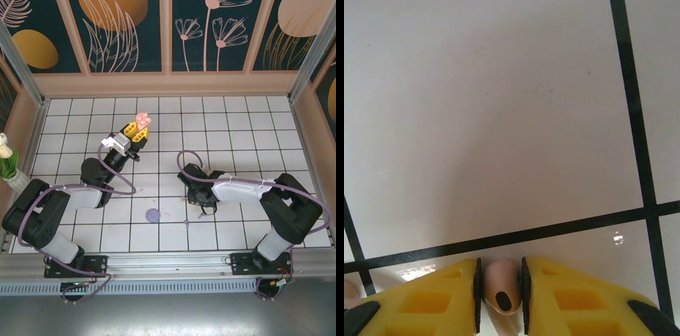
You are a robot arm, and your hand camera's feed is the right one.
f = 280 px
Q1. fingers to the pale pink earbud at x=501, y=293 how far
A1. 0.7 centimetres

